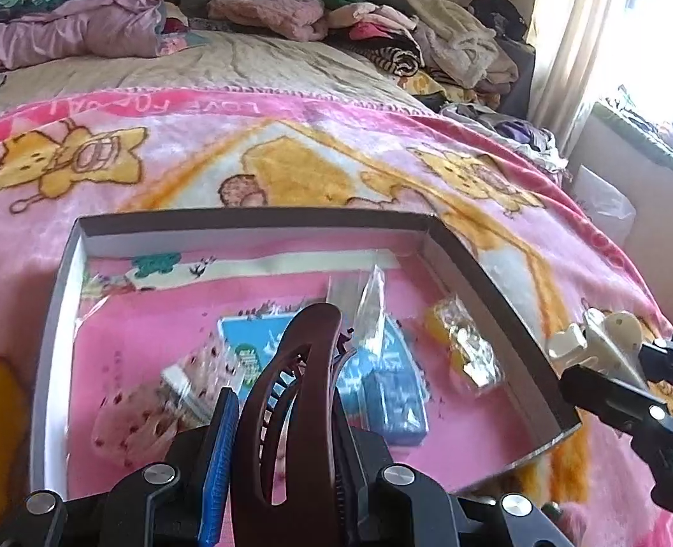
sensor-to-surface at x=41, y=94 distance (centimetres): 58
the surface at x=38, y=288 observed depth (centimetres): 22
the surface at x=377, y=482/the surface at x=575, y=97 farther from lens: surface at x=575, y=97
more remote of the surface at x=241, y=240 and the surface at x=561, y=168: surface at x=561, y=168
